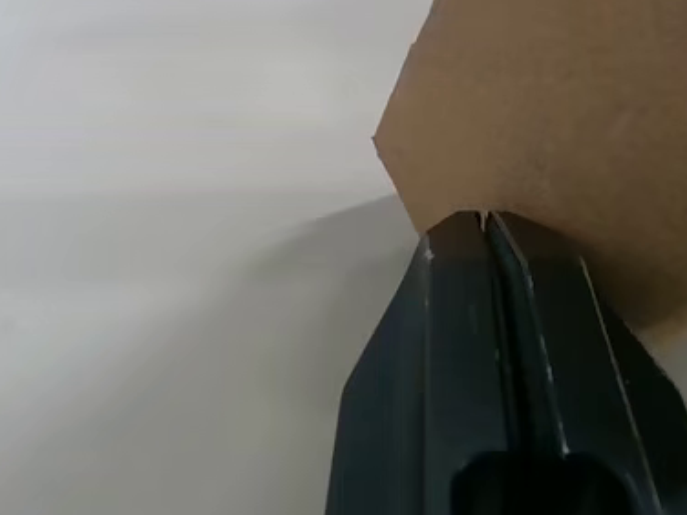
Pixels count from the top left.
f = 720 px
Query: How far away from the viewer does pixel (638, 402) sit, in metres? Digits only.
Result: 0.060
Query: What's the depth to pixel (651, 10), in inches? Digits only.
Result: 2.5
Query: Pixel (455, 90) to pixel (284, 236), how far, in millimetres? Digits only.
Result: 47
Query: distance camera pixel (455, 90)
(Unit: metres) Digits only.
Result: 0.093
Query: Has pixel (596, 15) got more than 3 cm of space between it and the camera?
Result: yes
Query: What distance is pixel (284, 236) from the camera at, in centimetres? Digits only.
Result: 12.8
